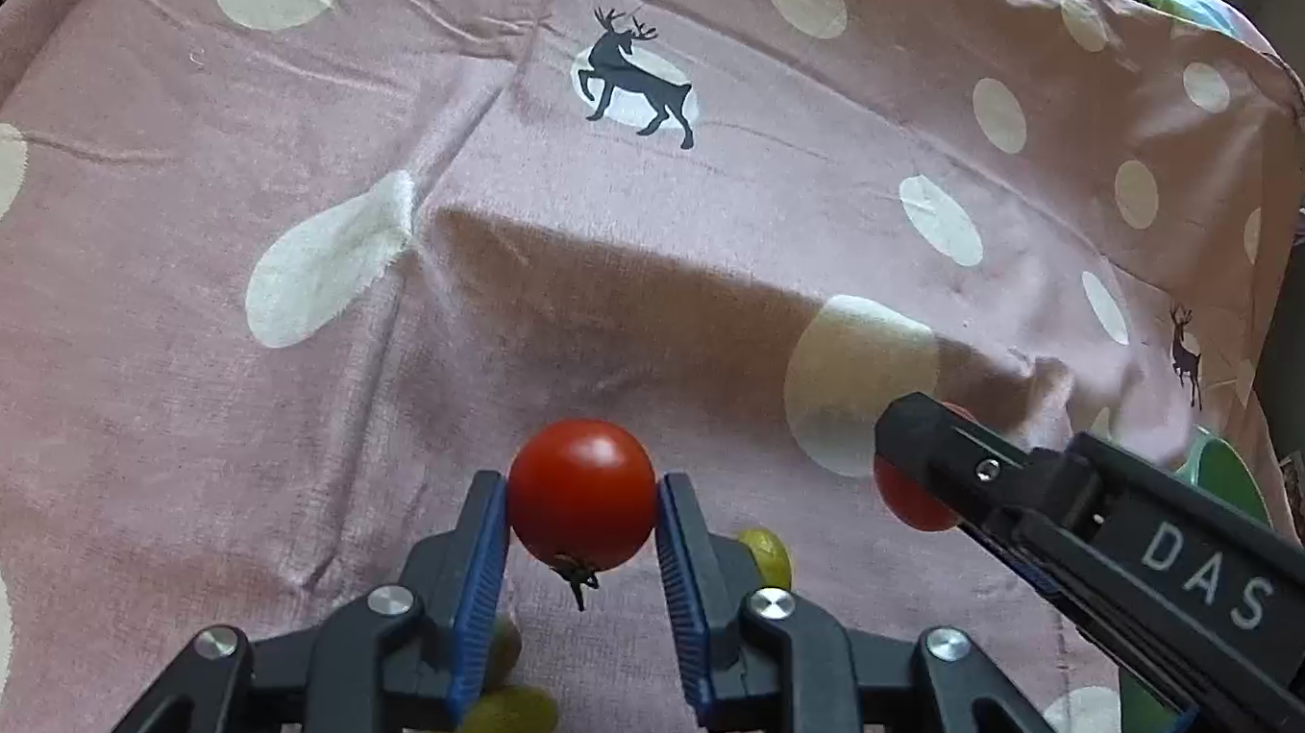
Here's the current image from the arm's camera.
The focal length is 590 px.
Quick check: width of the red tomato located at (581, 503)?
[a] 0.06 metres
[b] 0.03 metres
b
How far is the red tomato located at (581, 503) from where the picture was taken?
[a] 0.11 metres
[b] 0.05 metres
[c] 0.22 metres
a
